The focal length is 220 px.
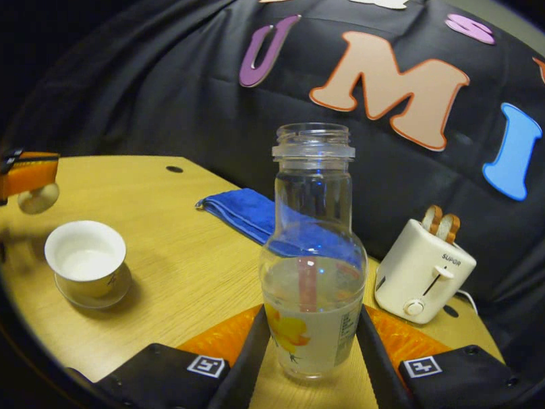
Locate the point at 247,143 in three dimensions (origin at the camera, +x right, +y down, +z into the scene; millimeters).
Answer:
(-80, -202, 608)

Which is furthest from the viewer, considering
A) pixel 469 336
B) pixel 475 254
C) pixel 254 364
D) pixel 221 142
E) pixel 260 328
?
pixel 221 142

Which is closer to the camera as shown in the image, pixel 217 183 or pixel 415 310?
pixel 415 310

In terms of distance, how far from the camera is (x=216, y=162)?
0.678 metres

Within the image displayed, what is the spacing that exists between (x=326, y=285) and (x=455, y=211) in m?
0.502

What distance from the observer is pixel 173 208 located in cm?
41.7

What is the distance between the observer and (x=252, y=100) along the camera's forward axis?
57.0 centimetres

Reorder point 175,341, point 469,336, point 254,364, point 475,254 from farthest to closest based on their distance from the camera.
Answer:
point 475,254 > point 469,336 > point 175,341 > point 254,364

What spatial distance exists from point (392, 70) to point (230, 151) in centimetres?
52.8

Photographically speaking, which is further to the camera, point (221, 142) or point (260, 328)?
point (221, 142)

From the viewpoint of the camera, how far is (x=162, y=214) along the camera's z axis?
382mm

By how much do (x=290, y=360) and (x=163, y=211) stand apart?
1.262ft

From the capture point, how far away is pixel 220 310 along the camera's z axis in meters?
0.211

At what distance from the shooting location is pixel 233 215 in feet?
1.444

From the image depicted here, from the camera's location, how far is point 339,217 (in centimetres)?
8.5

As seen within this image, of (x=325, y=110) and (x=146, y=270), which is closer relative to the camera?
(x=146, y=270)

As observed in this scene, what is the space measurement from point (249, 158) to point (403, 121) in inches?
16.91

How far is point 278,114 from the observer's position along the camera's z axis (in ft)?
1.785

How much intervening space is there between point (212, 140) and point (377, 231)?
1.934ft

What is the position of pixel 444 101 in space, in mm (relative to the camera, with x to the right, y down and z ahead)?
(388, -297, 333)

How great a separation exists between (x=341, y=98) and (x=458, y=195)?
15.50 inches

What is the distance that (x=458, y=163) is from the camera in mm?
350

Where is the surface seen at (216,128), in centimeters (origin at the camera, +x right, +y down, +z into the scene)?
(-19.0, -27.6, 64.5)
